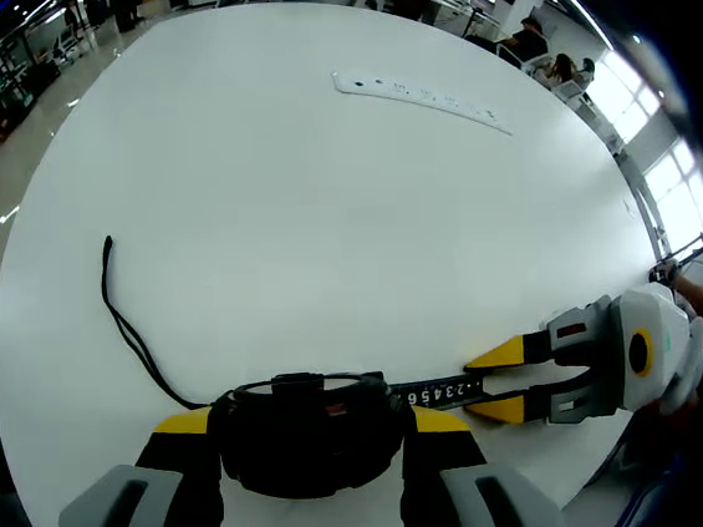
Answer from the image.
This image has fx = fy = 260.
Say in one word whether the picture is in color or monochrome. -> Color
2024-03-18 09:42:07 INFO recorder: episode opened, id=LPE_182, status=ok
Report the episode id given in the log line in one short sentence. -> The episode id is LPE_182.
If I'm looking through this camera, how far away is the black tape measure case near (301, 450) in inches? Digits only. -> 3
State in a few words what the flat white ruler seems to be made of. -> Probably plastic
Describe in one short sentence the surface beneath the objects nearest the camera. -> They are on a smooth white tabletop with a curved edge.
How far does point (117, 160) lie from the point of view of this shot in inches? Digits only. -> 8
